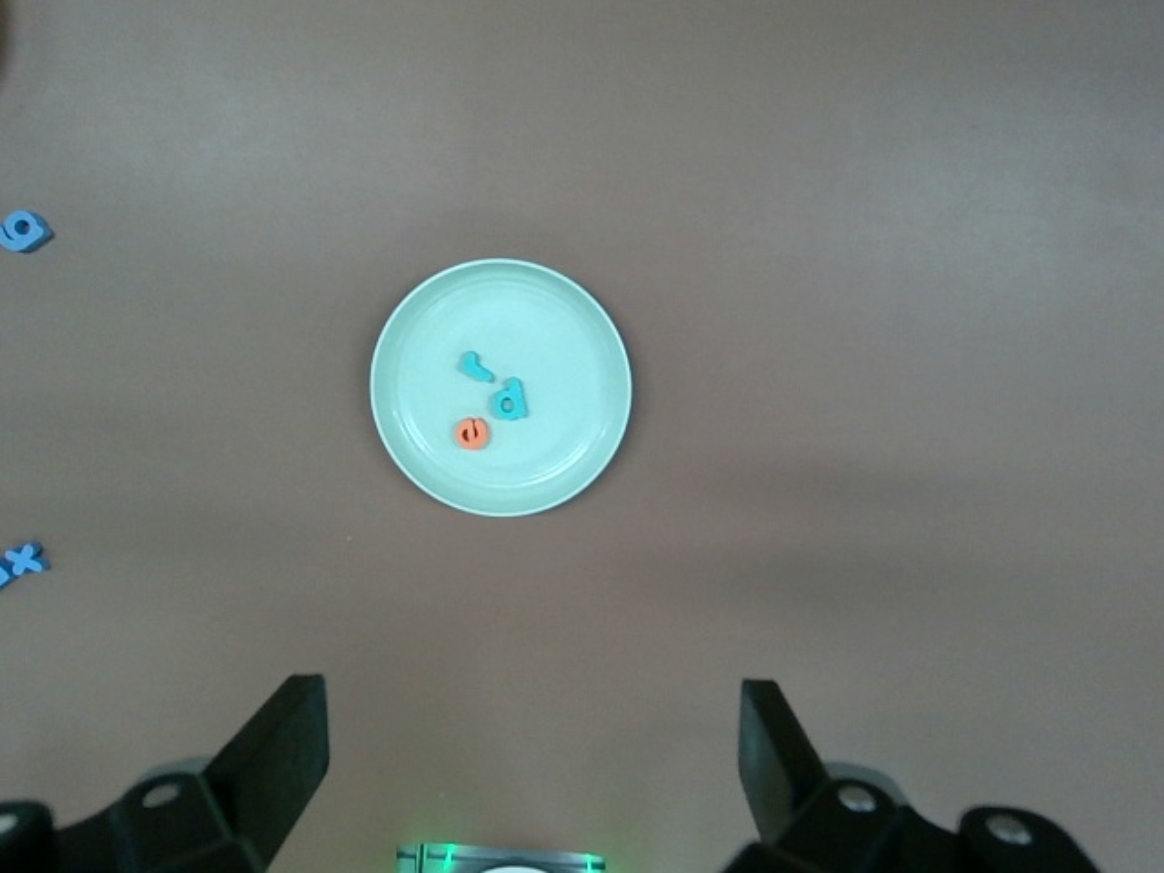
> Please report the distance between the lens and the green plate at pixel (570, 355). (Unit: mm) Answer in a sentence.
From where the picture was taken, the green plate at pixel (570, 355) is about 552 millimeters away.
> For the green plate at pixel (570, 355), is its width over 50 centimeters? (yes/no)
no
